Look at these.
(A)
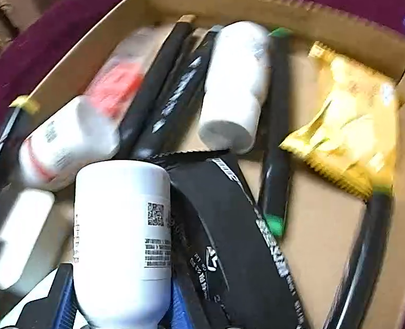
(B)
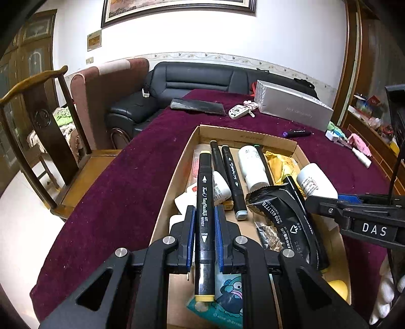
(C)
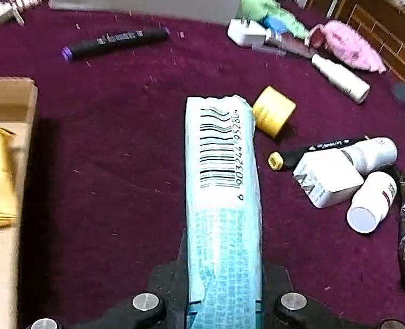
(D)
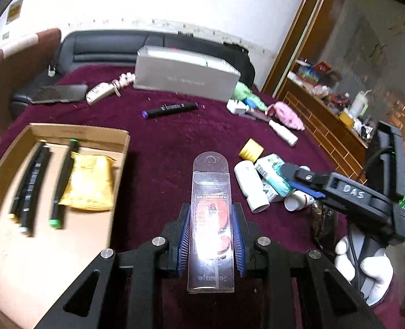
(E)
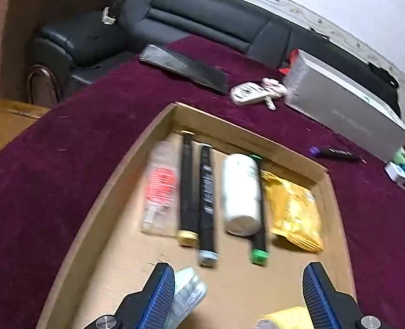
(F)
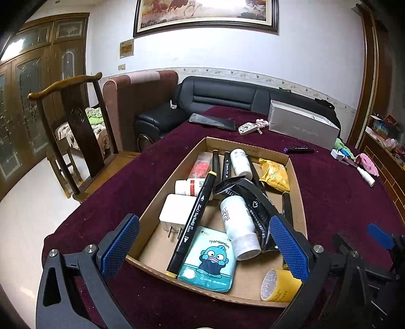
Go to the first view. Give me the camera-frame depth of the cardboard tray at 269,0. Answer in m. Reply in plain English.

The cardboard tray at 269,0 sits 0.197 metres from the camera.

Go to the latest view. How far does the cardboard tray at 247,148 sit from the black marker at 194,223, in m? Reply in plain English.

In the real scene, the black marker at 194,223 and the cardboard tray at 247,148 are separated by 0.226 metres, point to point.

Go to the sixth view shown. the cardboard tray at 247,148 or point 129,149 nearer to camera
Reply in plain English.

When the cardboard tray at 247,148 and point 129,149 are compared by distance to the camera, the closer is the cardboard tray at 247,148.

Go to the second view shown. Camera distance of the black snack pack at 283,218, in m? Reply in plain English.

The black snack pack at 283,218 has a depth from the camera of 0.137 metres.

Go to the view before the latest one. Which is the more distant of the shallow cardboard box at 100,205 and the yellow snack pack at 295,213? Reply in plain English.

Between the shallow cardboard box at 100,205 and the yellow snack pack at 295,213, the more distant from the lens is the yellow snack pack.

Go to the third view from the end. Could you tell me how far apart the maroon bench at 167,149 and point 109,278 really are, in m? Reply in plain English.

The estimated distance from point 109,278 to the maroon bench at 167,149 is 0.243 metres.

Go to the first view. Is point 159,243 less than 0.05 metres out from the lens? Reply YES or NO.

NO

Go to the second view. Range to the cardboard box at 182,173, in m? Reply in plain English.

Along the camera's viewing axis, the cardboard box at 182,173 is 0.194 metres out.

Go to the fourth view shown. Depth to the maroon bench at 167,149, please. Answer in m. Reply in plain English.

Relative to the camera, the maroon bench at 167,149 sits at a depth of 0.283 metres.

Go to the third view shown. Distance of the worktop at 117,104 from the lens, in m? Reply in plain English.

The worktop at 117,104 has a depth from the camera of 0.293 metres.

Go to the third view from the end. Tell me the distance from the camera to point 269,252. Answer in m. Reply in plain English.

Along the camera's viewing axis, point 269,252 is 0.066 metres out.

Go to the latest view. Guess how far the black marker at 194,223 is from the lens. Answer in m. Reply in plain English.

The range from the camera to the black marker at 194,223 is 0.169 metres.

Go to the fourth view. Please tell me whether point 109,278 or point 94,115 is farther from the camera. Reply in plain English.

Measured from the camera, the farther of point 109,278 and point 94,115 is point 94,115.

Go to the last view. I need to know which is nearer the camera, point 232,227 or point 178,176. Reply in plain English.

Measured from the camera, the closer of point 232,227 and point 178,176 is point 232,227.

